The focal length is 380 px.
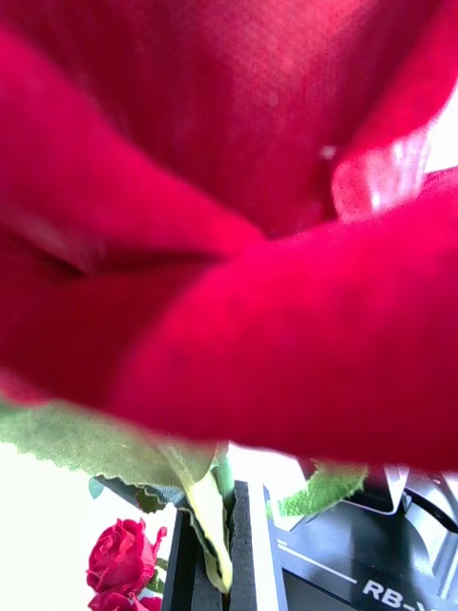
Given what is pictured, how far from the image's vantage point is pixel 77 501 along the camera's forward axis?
18.65 inches

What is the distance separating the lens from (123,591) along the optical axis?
1.275 feet

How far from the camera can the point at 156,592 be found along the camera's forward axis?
1.317 feet

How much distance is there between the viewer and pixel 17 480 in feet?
1.550

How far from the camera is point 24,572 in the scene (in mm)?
377

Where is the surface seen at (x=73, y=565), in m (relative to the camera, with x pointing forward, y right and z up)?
(0.399, -0.165, -0.281)

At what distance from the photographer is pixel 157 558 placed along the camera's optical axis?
1.443 ft

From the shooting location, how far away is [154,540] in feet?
1.508

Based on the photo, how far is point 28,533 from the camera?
0.415m

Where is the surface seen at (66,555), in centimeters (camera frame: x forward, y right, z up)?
(40.7, -17.7, -27.5)

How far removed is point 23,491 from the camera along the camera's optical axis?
46.1cm
